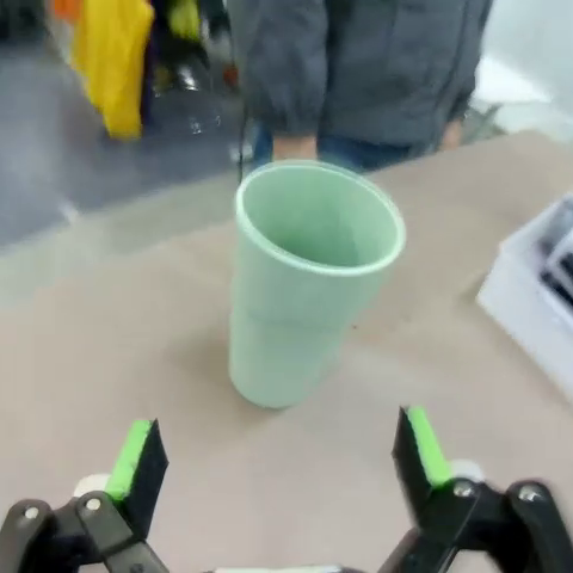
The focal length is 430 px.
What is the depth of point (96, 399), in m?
0.303
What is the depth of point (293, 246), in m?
0.274
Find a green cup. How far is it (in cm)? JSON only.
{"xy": [312, 288], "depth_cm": 19.7}
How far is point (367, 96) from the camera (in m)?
0.535
